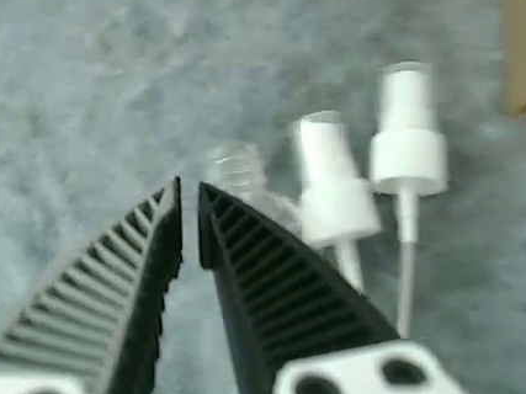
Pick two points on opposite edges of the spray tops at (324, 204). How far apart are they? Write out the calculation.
Actual size ≈ 2.2 cm
Edges: (300, 212), (371, 191)
Size in the image = sqrt((371 - 300)^2 + (212 - 191)^2) = 74 px
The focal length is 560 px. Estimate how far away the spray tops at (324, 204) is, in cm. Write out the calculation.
Depth = focal length * actual size / size in the image = 560 * 2.2 / 74 = 16.6 cm
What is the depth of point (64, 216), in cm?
17.9
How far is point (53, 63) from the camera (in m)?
0.19
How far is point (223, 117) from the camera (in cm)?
18.6
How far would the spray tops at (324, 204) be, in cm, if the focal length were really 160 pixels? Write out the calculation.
Depth = focal length * actual size / size in the image = 160 * 2.2 / 74 = 4.8 cm
